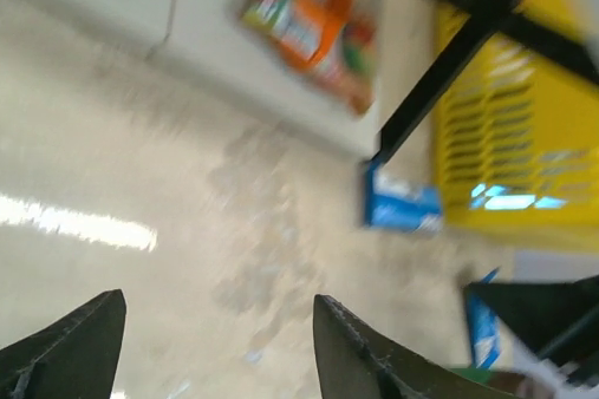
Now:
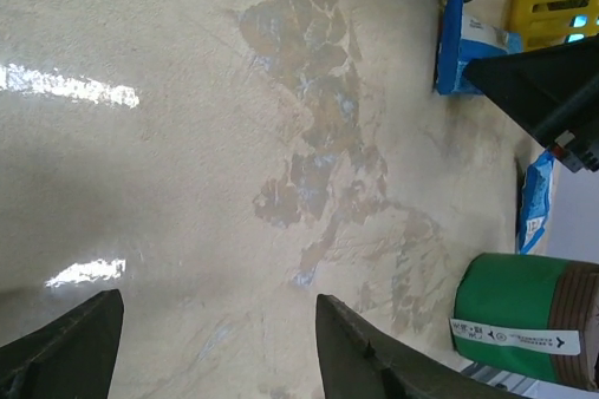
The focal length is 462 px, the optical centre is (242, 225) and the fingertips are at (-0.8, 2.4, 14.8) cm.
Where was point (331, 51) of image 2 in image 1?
[273, 196]
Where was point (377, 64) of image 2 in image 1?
[312, 205]
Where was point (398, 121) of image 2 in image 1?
[334, 245]
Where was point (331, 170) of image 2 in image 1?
[275, 277]
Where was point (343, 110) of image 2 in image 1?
[284, 235]
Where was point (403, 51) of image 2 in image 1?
[333, 197]
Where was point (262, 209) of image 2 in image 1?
[218, 299]
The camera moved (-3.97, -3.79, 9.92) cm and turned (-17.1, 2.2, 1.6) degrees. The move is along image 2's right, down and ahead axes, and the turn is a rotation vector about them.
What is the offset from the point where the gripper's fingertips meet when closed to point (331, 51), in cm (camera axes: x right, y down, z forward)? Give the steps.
In image 1: (273, 196)
Lens distortion: small
Corrected for the turn = (273, 196) rotated by (17.1, -2.2, -1.6) degrees = (254, 50)
Shift in x = 254 - 331 = -77 px
Pixels from centre = 254 - 242 = 12 px
Depth = (focal length × move right - pixels from centre × move ahead) / shift = (462 × (-3.97) - 12 × 9.92) / (-77) = (-1834.14 - 119.04) / (-77) = -1953.18 / (-77) = 25.4 cm
Right of the camera = (x - centre x) × depth / focal length = (331 - 242) × 25.4 / 462 = 4.9 cm
Down from the camera = (y - centre y) × depth / focal length = (51 - 225) × 25.4 / 462 = -9.6 cm
Offset = (right, down, depth) - fingertips = (4.9, -9.6, 25.4) - (-0.8, 2.4, 14.8) = (5.7, -12.0, 10.6) cm
Would the fingertips close on that exact spot? no
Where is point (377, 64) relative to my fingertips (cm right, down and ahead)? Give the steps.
In image 1: (312, 205)
Lens distortion: small
Corrected for the turn = (312, 205) rotated by (17.1, -2.2, -1.6) degrees = (295, 59)
Shift in x = 295 - 377 = -82 px
Pixels from centre = 295 - 242 = 53 px
Depth = (focal length × move right - pixels from centre × move ahead) / shift = (462 × (-3.97) - 53 × 9.92) / (-82) = (-1834.14 - 525.76) / (-82) = -2359.9 / (-82) = 28.8 cm
Right of the camera = (x - centre x) × depth / focal length = (377 - 242) × 28.8 / 462 = 8.4 cm
Down from the camera = (y - centre y) × depth / focal length = (64 - 225) × 28.8 / 462 = -10.0 cm
Offset = (right, down, depth) - fingertips = (8.4, -10.0, 28.8) - (-0.8, 2.4, 14.8) = (9.2, -12.4, 14.0) cm
Would the fingertips close on that exact spot? no
